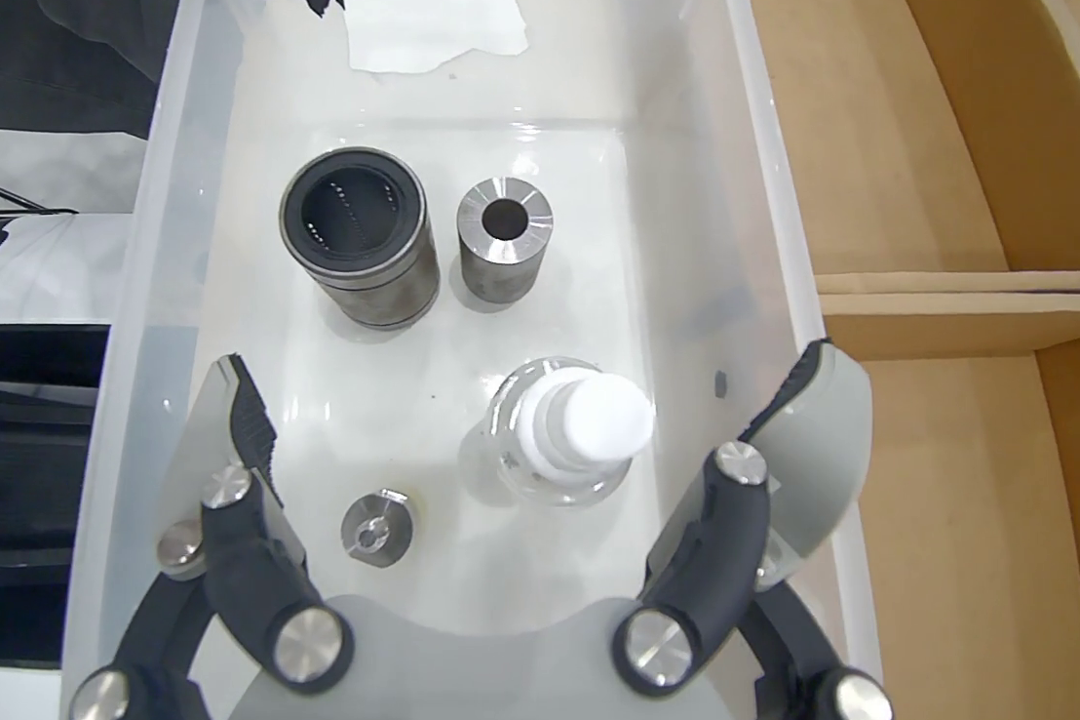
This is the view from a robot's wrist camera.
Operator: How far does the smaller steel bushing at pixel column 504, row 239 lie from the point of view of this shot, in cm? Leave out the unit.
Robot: 19.7
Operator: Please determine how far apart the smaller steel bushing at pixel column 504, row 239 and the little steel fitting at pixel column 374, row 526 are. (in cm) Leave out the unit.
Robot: 12.0
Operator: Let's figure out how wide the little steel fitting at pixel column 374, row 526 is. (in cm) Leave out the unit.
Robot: 2.5
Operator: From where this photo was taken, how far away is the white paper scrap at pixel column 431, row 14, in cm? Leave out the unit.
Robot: 19.0
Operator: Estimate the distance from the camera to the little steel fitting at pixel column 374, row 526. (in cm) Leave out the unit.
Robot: 15.8
